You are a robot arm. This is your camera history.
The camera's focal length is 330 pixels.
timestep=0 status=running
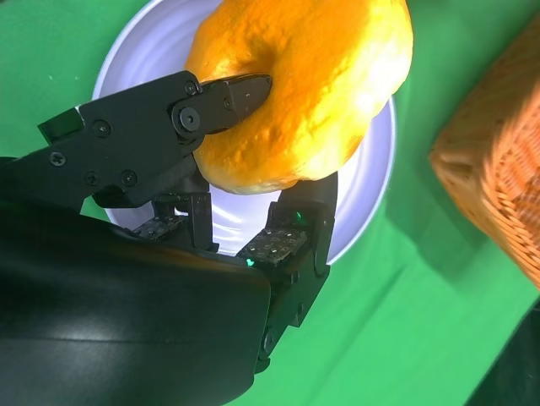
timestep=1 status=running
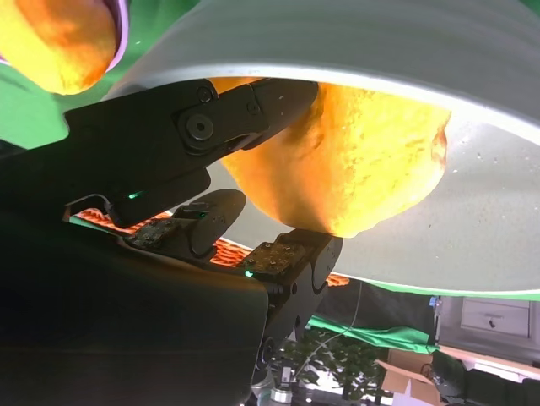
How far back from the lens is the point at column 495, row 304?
Estimated at 1.760 m.
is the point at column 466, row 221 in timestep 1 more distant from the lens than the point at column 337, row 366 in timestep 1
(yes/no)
no
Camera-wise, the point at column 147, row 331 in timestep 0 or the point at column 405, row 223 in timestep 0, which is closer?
Should be the point at column 147, row 331 in timestep 0.
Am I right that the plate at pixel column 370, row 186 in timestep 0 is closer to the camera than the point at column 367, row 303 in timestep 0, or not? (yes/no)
yes
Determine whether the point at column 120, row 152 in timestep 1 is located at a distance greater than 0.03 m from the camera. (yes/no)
yes
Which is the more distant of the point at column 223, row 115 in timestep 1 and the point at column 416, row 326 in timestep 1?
That would be the point at column 416, row 326 in timestep 1.
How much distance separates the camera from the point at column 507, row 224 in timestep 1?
Approximately 0.165 m.
